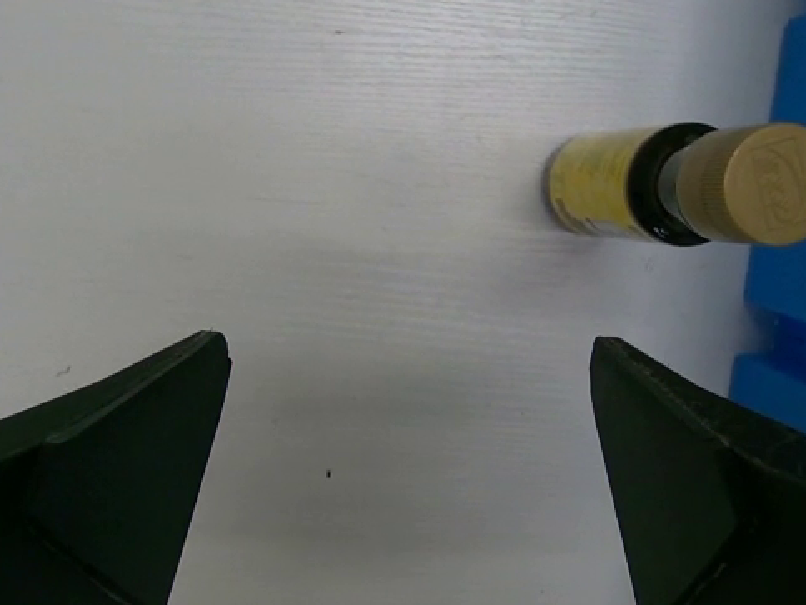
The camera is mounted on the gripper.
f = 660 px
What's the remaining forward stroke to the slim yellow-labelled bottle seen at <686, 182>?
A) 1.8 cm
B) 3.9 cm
B)
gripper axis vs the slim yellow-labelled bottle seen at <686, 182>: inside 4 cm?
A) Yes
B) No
B)
